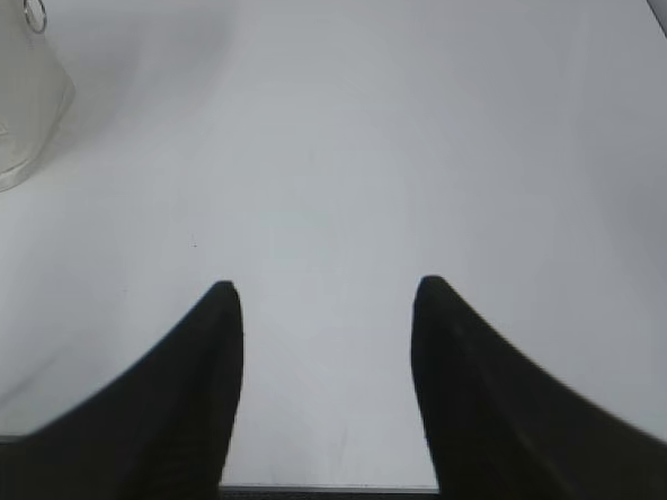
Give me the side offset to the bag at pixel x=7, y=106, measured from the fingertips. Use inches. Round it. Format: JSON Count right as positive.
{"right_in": -9}
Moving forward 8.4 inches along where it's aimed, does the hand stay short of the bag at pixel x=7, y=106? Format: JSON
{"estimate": true}
